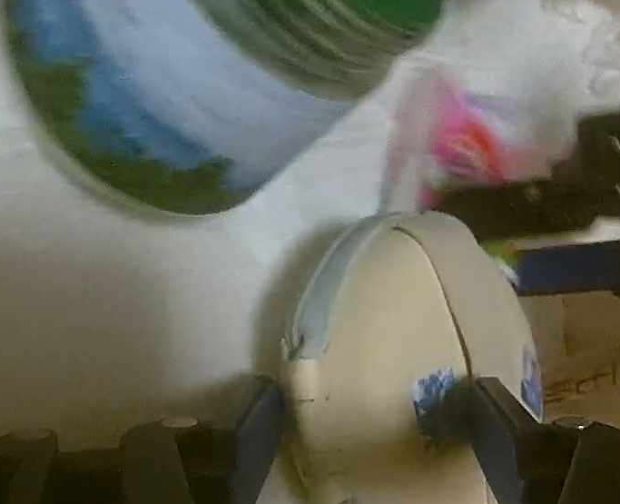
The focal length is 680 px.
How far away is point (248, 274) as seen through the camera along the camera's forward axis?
190mm

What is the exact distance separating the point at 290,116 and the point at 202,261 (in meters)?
0.060

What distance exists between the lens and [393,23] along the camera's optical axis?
0.402ft

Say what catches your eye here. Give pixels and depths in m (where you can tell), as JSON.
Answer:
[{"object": "green-lidded jar", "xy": [228, 12], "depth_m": 0.112}, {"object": "round cream zip pouch", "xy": [405, 402]}]

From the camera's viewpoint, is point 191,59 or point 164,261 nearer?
point 191,59

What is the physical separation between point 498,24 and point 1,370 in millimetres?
270

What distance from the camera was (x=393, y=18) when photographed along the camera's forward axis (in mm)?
122

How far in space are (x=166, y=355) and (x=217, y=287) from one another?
2.7cm

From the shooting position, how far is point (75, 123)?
0.127 meters

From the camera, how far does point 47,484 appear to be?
83 millimetres

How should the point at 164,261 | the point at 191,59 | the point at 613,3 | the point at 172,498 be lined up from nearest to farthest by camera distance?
the point at 172,498, the point at 191,59, the point at 164,261, the point at 613,3

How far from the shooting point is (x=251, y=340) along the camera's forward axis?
18.4 cm

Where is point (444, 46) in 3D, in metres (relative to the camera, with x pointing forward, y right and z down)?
(0.297, 0.061, -0.095)

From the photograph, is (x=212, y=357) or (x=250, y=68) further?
(x=212, y=357)

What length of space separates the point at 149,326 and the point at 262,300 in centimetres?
4.2

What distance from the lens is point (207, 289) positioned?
0.176m

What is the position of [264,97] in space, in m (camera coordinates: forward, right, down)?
(0.125, -0.009, -0.029)

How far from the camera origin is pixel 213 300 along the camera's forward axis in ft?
0.582
